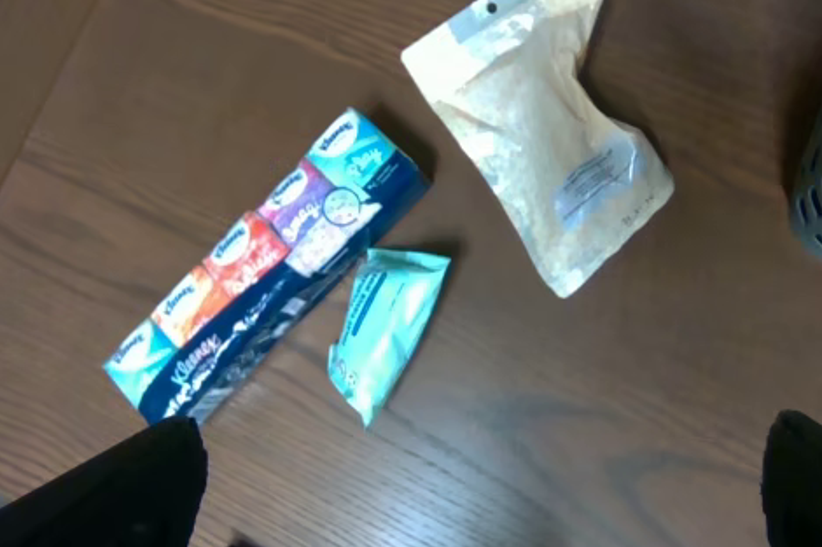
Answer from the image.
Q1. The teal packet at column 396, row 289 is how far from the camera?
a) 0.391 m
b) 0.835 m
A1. a)

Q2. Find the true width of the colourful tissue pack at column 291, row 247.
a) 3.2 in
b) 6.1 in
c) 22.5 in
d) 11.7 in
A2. a)

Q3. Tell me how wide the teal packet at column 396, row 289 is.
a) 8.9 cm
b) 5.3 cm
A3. b)

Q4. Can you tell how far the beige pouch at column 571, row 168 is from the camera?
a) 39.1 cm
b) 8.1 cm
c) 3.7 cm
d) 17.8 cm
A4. a)

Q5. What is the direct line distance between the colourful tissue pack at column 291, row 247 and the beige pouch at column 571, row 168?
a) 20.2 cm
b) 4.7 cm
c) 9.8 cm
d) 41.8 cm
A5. a)

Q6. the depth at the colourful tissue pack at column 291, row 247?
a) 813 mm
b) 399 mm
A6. b)

